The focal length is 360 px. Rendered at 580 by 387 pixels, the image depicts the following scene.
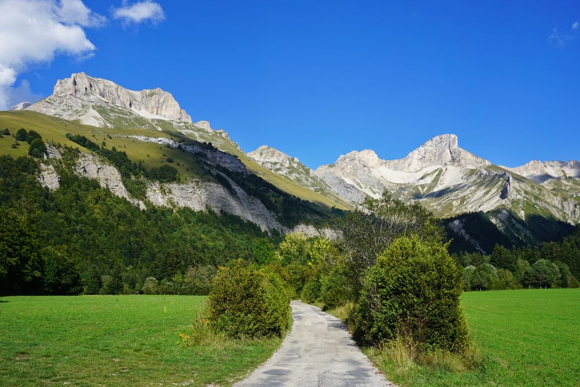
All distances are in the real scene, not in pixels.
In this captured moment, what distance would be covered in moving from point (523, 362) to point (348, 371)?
439 inches

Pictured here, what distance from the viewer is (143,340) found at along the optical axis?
24406 mm

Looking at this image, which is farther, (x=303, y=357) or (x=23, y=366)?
(x=303, y=357)

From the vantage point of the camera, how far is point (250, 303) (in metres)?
21.7

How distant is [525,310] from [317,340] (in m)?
45.9

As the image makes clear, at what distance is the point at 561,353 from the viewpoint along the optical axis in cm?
2311

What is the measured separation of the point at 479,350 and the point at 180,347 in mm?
15907

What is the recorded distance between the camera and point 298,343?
24.0 m

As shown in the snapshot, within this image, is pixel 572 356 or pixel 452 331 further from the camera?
pixel 572 356

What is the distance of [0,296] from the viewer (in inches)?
2263

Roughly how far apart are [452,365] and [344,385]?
17.0 feet

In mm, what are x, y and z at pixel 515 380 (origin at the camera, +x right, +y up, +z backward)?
(9024, -7473, -14492)

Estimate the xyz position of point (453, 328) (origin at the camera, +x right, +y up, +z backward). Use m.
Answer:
(7.36, -6.07, -16.33)

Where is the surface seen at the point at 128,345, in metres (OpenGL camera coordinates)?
(-9.82, -9.25, -22.02)

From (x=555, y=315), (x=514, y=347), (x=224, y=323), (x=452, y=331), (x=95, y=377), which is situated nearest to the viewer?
(x=95, y=377)

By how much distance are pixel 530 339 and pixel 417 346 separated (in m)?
19.4

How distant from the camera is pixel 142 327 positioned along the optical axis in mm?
31609

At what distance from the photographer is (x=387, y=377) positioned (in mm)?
14273

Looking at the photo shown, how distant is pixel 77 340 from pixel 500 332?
34736 mm

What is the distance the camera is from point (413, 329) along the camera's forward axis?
55.8 feet

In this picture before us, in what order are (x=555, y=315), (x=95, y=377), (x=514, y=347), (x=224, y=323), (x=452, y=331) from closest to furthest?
(x=95, y=377) < (x=452, y=331) < (x=224, y=323) < (x=514, y=347) < (x=555, y=315)

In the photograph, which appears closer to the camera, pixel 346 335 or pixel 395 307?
pixel 395 307

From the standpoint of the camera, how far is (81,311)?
41.7m
